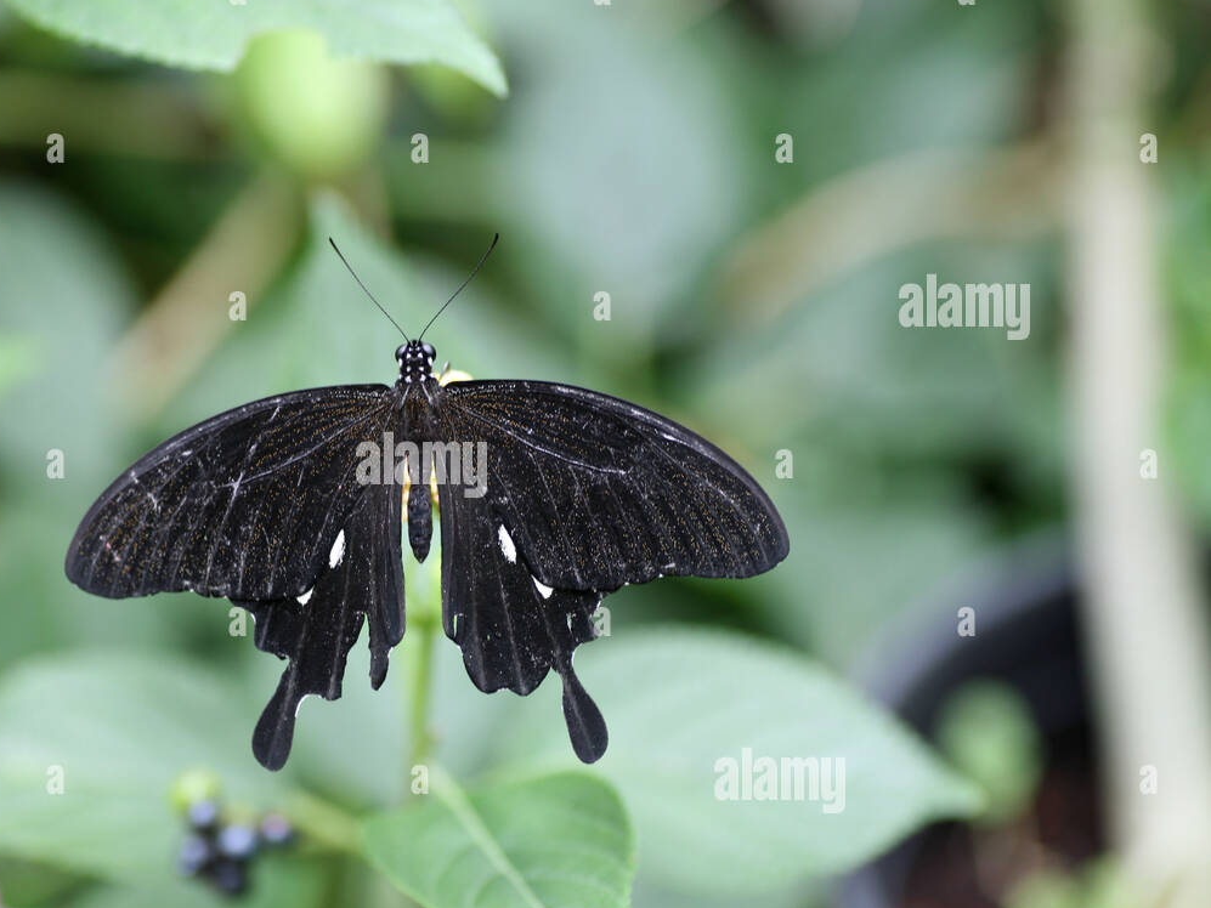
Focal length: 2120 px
How much extra depth does the dark plant pot at (937, 850) have over the black butterfly at (501, 528)?
Around 17.2 cm.

The green leaf at (712, 733) nearer to the lens than pixel (584, 308)?
Yep.

I need the actual distance from the black butterfly at (501, 528) to the dark plant pot at (937, 850), not the on-screen one.
Around 21.1 cm.

